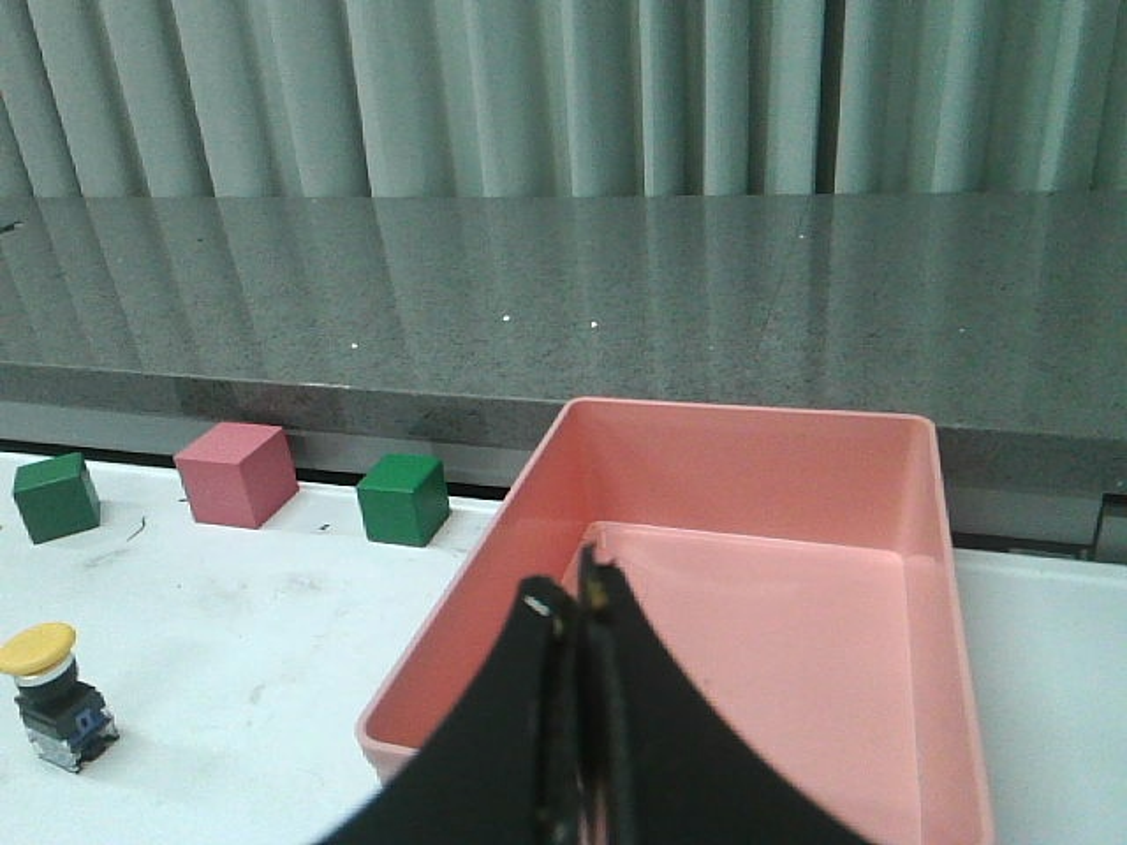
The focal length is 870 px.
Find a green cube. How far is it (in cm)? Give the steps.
Position in the image: (405, 502)
Opposite edges: (402, 455), (402, 544)
Span in the image = 544 - 455 = 89 px
Actual span ≈ 6.8 cm
Depth = focal length * actual span / span in the image = 870 * 6.8 / 89 = 66.5 cm
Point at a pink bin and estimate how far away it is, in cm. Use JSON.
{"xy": [780, 544], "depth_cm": 60.2}
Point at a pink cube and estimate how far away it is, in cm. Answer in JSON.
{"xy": [236, 470], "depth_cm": 66.1}
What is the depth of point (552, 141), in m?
1.247
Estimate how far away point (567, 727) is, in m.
0.091
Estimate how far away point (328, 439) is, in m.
0.719
